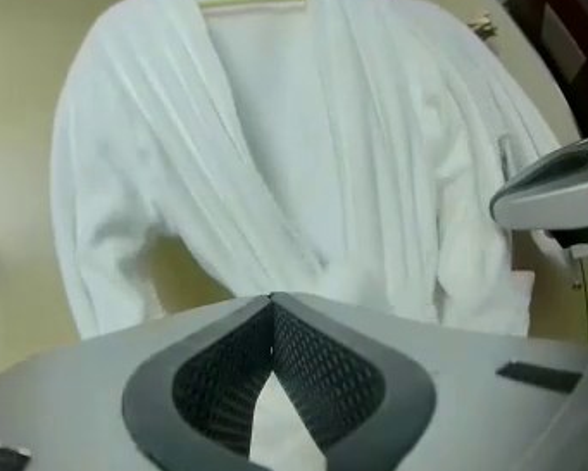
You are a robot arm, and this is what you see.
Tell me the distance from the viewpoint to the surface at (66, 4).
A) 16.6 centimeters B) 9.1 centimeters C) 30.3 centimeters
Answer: C
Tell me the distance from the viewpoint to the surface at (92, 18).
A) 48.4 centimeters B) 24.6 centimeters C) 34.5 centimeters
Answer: C
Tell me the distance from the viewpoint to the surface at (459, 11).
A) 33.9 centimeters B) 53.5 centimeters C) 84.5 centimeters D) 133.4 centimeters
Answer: B
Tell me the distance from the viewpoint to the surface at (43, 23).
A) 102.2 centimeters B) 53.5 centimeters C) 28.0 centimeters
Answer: C
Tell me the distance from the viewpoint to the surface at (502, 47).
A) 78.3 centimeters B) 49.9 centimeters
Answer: B
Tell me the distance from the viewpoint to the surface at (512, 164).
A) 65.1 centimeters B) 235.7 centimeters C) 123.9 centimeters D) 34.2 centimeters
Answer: D
